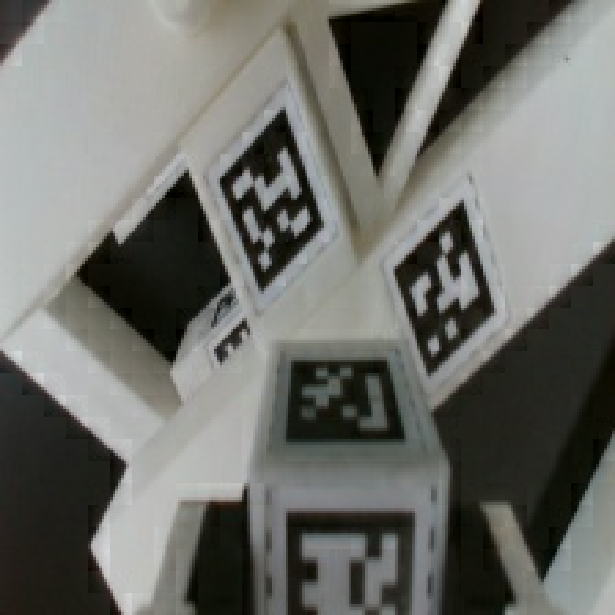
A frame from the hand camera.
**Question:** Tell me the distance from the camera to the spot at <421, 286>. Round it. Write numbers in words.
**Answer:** Twelve centimetres

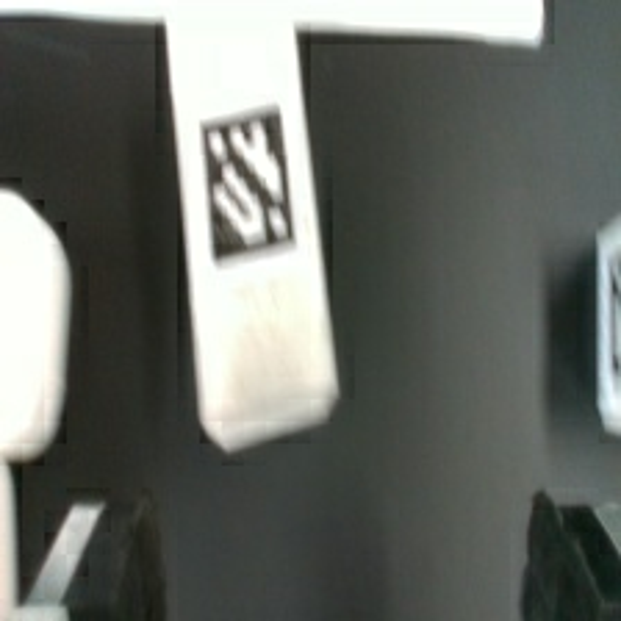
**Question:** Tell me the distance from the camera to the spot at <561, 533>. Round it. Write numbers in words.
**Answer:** Seven centimetres

